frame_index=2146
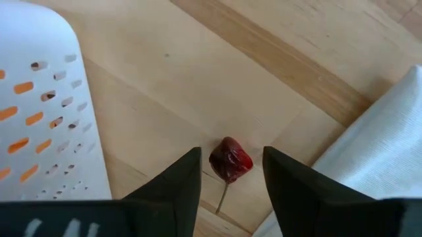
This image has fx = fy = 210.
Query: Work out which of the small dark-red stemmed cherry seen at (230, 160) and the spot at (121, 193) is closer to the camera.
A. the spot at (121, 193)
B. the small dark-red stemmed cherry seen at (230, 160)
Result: B
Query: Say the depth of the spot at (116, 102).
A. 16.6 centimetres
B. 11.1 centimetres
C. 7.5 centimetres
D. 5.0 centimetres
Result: B
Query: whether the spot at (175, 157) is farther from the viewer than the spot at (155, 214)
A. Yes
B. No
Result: A
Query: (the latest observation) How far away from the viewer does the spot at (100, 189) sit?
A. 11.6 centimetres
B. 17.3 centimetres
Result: A
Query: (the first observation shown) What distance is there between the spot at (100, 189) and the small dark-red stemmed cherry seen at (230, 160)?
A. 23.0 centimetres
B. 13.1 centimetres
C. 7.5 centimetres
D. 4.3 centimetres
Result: C
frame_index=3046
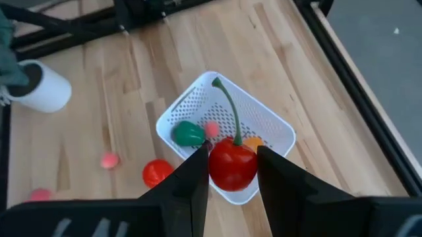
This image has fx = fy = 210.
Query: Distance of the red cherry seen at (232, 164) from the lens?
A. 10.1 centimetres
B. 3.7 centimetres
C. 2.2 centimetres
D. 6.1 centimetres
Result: A
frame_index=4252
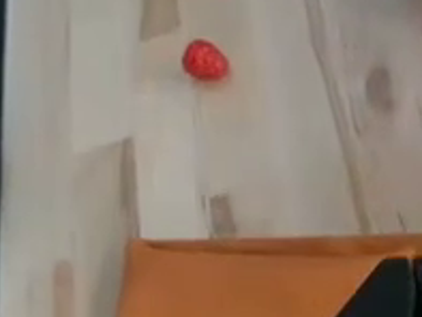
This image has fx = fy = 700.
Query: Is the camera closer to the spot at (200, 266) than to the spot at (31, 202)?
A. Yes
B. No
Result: A
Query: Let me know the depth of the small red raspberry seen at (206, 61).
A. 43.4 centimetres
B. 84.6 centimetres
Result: A
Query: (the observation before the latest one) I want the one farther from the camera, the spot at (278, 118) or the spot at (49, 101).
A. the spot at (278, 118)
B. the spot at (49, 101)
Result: B
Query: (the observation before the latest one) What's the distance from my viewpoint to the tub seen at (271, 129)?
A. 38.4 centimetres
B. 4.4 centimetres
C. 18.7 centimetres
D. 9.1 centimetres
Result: A
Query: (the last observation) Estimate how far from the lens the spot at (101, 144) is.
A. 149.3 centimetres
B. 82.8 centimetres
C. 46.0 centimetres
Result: C
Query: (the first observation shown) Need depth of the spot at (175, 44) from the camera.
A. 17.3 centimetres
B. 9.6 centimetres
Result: B
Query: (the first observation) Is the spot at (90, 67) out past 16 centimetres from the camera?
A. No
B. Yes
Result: A
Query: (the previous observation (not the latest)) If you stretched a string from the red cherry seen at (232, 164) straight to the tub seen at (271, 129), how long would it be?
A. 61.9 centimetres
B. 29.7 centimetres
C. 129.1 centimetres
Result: B
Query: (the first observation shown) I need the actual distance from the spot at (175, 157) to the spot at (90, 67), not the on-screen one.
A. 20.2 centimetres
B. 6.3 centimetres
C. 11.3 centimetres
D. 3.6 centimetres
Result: B
